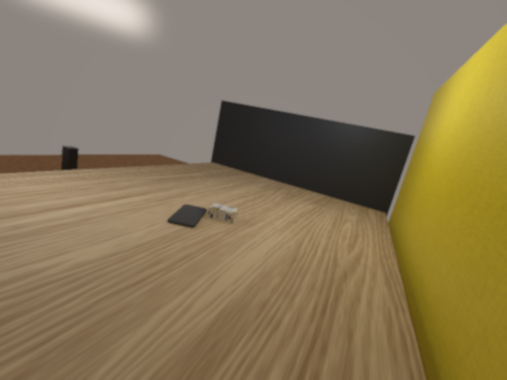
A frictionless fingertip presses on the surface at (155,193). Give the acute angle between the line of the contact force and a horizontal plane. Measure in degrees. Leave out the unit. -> 90
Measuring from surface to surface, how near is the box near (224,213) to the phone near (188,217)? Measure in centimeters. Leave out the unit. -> 1.1
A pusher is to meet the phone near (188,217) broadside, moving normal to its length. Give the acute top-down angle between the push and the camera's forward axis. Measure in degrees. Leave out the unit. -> 87
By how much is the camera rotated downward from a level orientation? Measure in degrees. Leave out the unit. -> 13
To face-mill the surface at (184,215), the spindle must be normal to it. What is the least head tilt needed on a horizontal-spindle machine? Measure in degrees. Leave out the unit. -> 90
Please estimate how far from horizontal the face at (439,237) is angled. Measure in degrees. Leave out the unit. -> 90
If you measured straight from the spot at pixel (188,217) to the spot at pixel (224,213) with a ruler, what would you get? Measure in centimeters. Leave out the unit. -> 9.8
